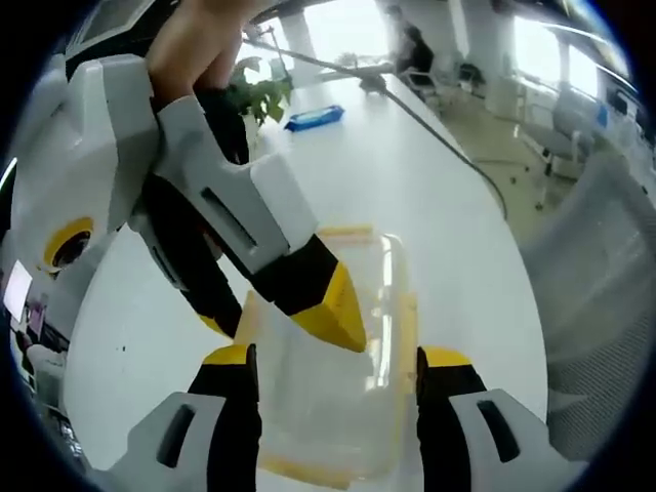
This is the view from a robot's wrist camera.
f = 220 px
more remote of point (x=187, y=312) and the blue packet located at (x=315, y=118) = blue packet located at (x=315, y=118)
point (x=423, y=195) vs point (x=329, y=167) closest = point (x=423, y=195)
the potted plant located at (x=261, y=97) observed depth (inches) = 18.7
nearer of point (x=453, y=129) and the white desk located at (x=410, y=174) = white desk located at (x=410, y=174)
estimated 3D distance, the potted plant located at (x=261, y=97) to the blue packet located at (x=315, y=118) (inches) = 6.6
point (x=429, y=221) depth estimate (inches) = 9.9
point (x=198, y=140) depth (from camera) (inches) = 1.9
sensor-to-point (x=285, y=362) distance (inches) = 7.1
